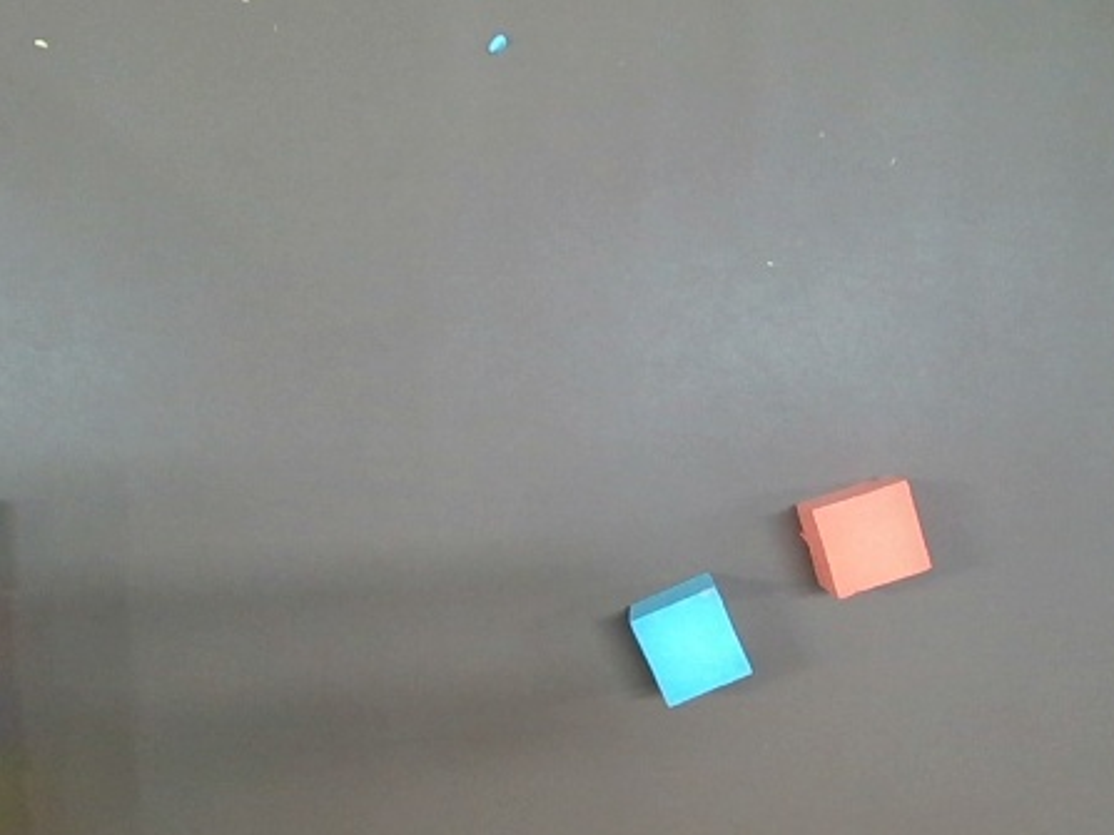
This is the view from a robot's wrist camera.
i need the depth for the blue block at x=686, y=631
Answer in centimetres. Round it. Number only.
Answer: 61
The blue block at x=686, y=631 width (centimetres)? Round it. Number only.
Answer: 6
